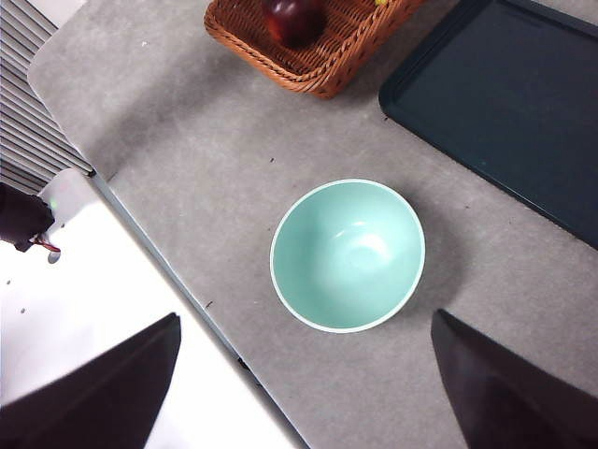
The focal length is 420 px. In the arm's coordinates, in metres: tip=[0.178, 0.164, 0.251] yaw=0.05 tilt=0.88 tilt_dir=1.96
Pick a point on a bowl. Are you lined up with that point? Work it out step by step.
Bowl: at (348, 254)
Where the gripper would land if lowered vertically: (419, 387)
Gap right in the picture ≈ -0.049 m
Gap up in the picture ≈ 0.109 m
Picture right, in the arm's axes = (cos(yaw), sin(yaw)) = (cos(0.05), sin(0.05)) = (0.999, 0.050)
Picture up, in the arm's axes = (-sin(yaw), cos(yaw)) = (-0.050, 0.999)
Move = gap right × picture right + gap up × picture up = -0.049 × (0.999, 0.050) + 0.109 × (-0.050, 0.999) = (-0.054, 0.106) m
Goal = tip + move = (0.178, 0.164) + (-0.054, 0.106) = (0.124, 0.270) m
Length of the move = √((-0.054)² + 0.106²) = 0.119 m
Lined up (within 0.02 m)? 0.119 ≥ 0.02, so no
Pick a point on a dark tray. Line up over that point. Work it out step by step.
Dark tray: at (509, 103)
Where the gripper would land if lowered vertically: (419, 387)
Gap right in the picture ≈ 0.101 m
Gap up in the picture ≈ 0.227 m
Picture right, in the arm's axes = (cos(yaw), sin(yaw)) = (cos(0.05), sin(0.05)) = (0.999, 0.050)
Picture up, in the arm's axes = (-sin(yaw), cos(yaw)) = (-0.050, 0.999)
Move = gap right × picture right + gap up × picture up = 0.101 × (0.999, 0.050) + 0.227 × (-0.050, 0.999) = (0.090, 0.232) m
Goal = tip + move = (0.178, 0.164) + (0.090, 0.232) = (0.268, 0.396) m
Length of the move = √(0.090² + 0.232²) = 0.249 m
Lined up before moving (within 0.02 m)? 0.249 ≥ 0.02, so no
